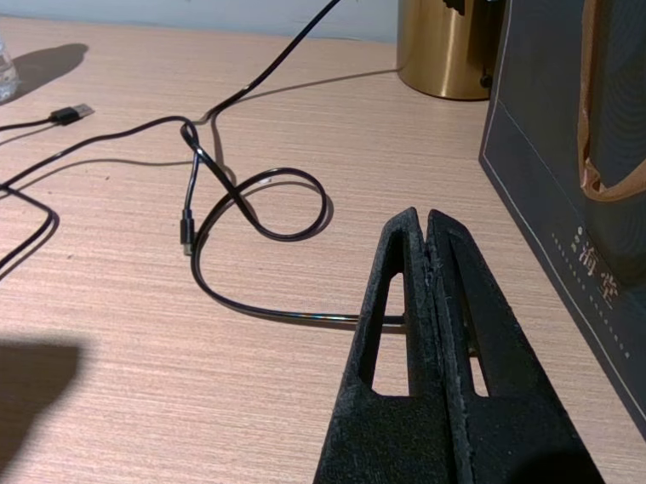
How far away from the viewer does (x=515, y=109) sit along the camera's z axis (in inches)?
13.21

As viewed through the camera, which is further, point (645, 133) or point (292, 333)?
point (292, 333)

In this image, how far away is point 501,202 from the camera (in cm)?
37.6

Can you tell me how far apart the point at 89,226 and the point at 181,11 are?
13.04 inches

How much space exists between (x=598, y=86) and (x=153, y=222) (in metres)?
0.279

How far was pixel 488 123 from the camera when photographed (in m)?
0.383

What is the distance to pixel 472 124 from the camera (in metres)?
0.451

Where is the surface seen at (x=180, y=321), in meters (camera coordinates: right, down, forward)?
(-0.077, 0.044, 0.310)

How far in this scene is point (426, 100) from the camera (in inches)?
18.99

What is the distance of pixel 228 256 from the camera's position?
34.7 cm

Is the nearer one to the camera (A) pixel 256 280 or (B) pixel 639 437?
(B) pixel 639 437

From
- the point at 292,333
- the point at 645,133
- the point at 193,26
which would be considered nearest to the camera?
the point at 645,133

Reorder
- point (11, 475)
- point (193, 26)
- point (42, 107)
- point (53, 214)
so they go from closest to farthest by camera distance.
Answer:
point (11, 475) < point (53, 214) < point (42, 107) < point (193, 26)

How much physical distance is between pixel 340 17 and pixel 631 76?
0.411m

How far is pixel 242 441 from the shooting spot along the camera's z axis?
0.254m

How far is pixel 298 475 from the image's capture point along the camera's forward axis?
0.240 m

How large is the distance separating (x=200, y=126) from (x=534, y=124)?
0.271 metres

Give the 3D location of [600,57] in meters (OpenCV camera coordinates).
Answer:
(0.125, -0.083, 0.235)

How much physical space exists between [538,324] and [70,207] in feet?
1.030

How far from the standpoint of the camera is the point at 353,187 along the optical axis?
39.5 centimetres

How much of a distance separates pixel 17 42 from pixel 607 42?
0.579 meters

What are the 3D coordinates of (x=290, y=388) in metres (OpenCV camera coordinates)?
(-0.015, 0.072, 0.274)
